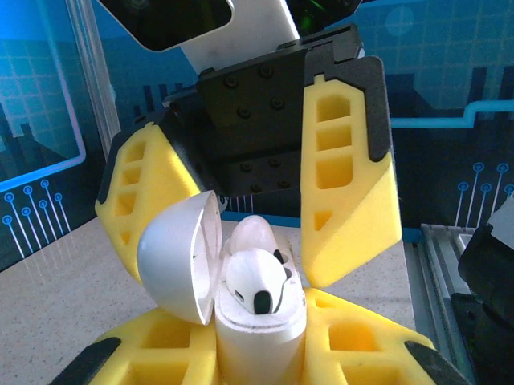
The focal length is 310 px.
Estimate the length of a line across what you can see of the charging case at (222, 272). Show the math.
Physical size ≈ 4.5 cm
Edges: (166, 208), (301, 362)
Size in the image = √((301 − 166)² + (362 − 208)²) = 205 px
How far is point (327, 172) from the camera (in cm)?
9.3
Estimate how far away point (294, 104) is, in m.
0.14
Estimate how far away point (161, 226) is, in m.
0.07
